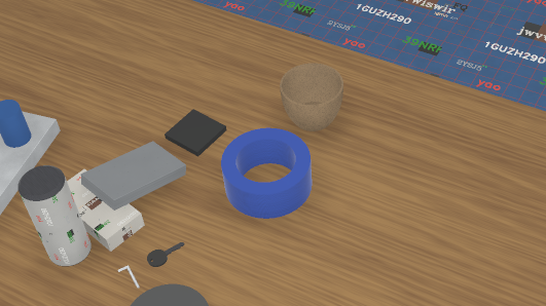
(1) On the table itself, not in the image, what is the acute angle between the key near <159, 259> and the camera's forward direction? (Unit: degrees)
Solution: 70
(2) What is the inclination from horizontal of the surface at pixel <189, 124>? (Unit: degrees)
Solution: 0
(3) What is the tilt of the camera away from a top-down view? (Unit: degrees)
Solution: 43
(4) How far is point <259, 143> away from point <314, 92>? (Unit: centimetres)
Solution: 14.0
